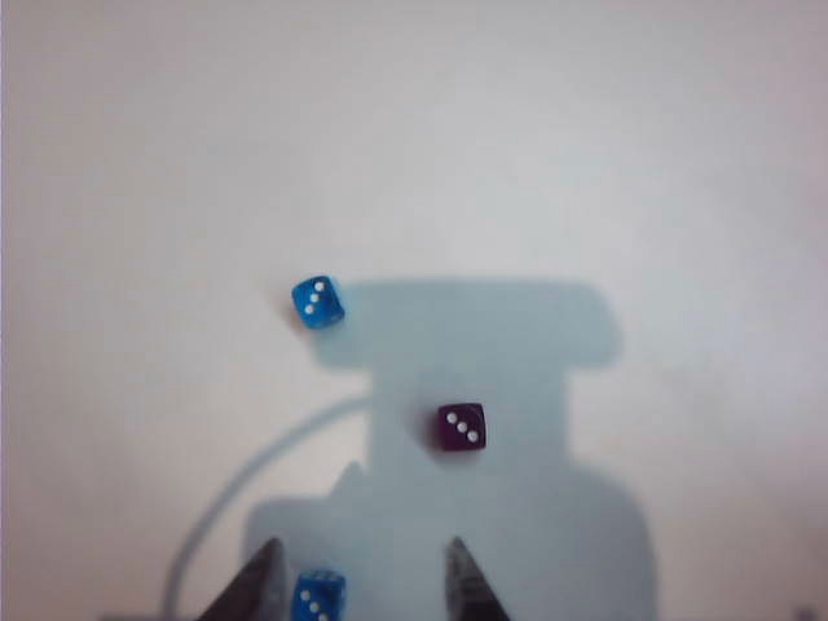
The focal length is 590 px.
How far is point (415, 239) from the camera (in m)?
0.175
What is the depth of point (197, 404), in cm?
16.8
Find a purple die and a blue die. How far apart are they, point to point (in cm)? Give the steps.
Purple die: at (462, 428), depth: about 15.1 cm
Blue die: at (317, 597), depth: about 14.3 cm
Difference in the image plane: about 5.3 cm
Depth difference = 15.1 - 14.3 = 0.8 cm
Total distance = sqrt(difference in the image plane^2 + depth difference^2) = sqrt(5.3^2 + 0.8^2) = 5.4 cm
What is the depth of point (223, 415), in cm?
16.7
